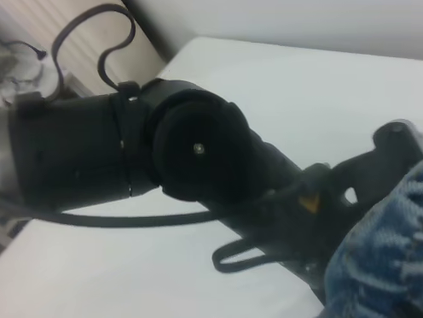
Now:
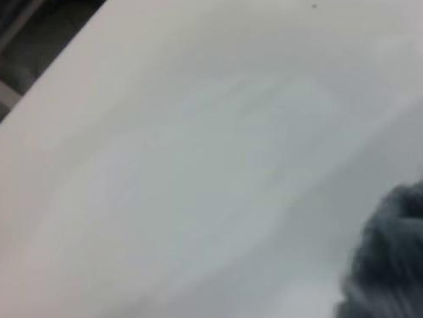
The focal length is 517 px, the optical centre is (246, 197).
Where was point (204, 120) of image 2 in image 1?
[192, 235]
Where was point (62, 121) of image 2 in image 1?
[74, 243]
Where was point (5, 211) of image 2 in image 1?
out of view
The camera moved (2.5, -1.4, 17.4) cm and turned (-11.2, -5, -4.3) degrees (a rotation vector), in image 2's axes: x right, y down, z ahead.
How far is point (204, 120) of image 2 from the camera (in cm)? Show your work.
In image 1: (192, 235)
Lens distortion: small
With the camera's turn undone = (192, 235) rotated by (11.2, 5, 4.3) degrees = (238, 131)
Shift in x = 238 - 204 = 34 px
Pixels from centre = 238 - 246 = -8 px
Depth = (focal length * move right - pixels from centre * move ahead) / shift = (517 * 2.5 - (-8) * 17.4) / 34 = (1292.5 - (-139.2)) / 34 = 1431.7 / 34 = 42.1 cm
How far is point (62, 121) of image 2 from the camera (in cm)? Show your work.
In image 1: (74, 243)
Lens distortion: small
With the camera's turn undone = (74, 243) rotated by (11.2, 5, 4.3) degrees = (123, 131)
Shift in x = 123 - 62 = 61 px
Pixels from centre = 123 - 246 = -123 px
Depth = (focal length * move right - pixels from centre * move ahead) / shift = (517 * 2.5 - (-123) * 17.4) / 61 = (1292.5 - (-2140.2)) / 61 = 3432.7 / 61 = 56.3 cm
